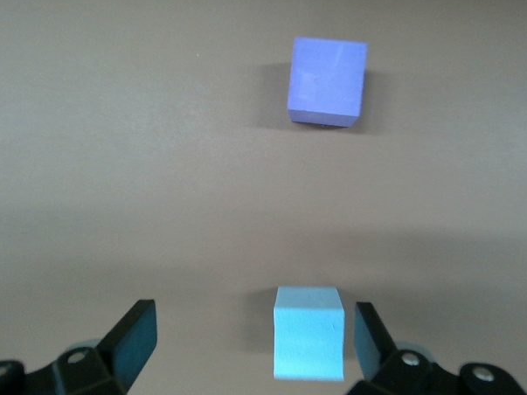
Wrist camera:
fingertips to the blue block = 14.1 centimetres
